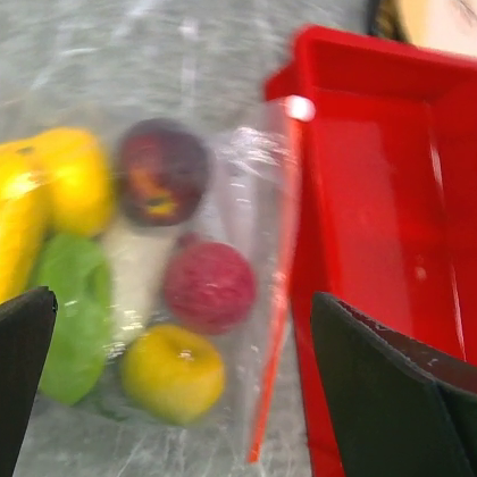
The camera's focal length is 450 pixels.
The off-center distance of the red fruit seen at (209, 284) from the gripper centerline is 1.1cm to the right.
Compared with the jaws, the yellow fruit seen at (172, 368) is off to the left.
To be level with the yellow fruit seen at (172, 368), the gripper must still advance 4.2cm.
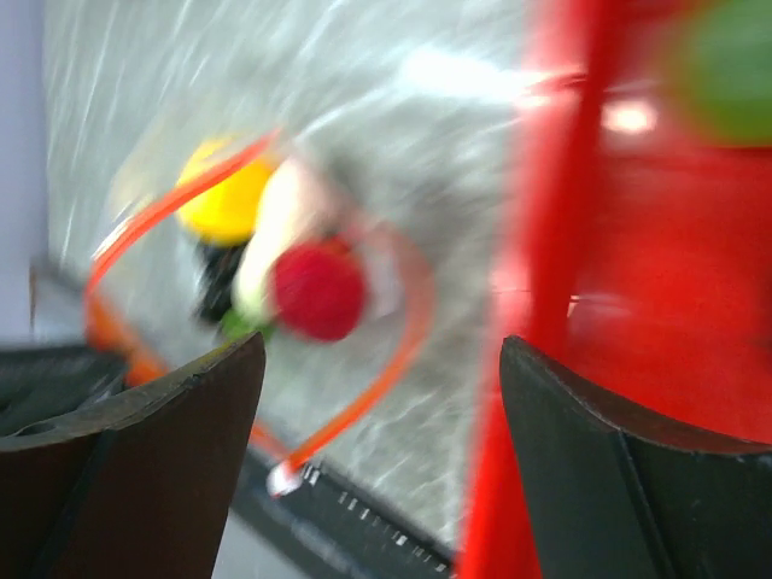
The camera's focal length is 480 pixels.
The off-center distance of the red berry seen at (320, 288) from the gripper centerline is 4.3cm to the left.
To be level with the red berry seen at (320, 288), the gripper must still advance 10.8cm.
